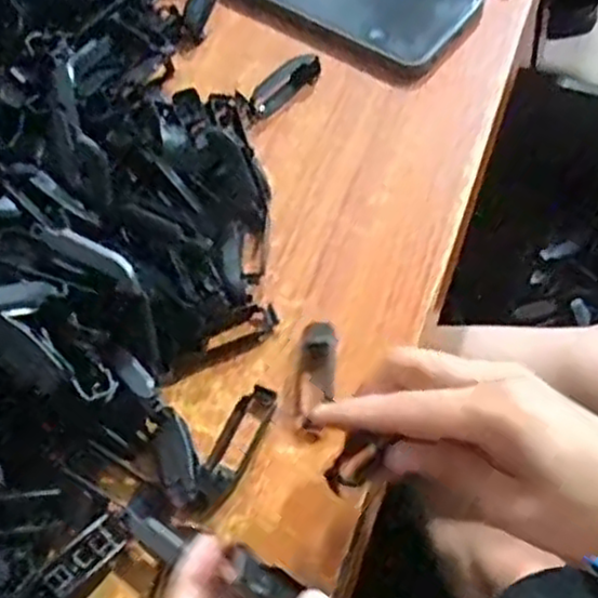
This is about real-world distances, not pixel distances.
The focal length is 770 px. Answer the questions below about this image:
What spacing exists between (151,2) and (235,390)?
28.6cm

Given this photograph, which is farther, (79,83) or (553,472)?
(79,83)

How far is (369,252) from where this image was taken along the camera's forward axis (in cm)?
40.8

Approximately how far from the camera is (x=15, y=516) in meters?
0.332

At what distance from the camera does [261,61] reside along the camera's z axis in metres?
0.486

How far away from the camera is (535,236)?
2.775ft

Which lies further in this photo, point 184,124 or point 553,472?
point 184,124

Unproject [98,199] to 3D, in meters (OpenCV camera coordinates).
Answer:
(-0.098, -0.049, 0.382)

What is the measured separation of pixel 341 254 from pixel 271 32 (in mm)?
173

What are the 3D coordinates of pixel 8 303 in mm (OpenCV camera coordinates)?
(-124, 2, 334)

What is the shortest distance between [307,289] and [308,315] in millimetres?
17

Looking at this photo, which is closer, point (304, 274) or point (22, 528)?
point (22, 528)

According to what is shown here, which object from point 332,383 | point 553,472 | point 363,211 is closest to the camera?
point 553,472

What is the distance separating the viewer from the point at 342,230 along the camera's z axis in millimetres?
419

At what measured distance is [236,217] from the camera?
40.5 centimetres

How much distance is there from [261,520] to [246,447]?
3.7 centimetres

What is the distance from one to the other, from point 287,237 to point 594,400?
0.205 meters

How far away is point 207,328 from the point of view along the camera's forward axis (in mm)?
386

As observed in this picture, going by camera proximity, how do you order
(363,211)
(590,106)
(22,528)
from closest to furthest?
(22,528) < (363,211) < (590,106)

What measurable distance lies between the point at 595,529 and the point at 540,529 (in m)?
0.019

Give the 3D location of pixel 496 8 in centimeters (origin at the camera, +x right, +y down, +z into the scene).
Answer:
(12.3, -18.1, 47.3)

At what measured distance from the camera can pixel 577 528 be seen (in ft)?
0.854

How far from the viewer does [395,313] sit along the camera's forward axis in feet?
1.255
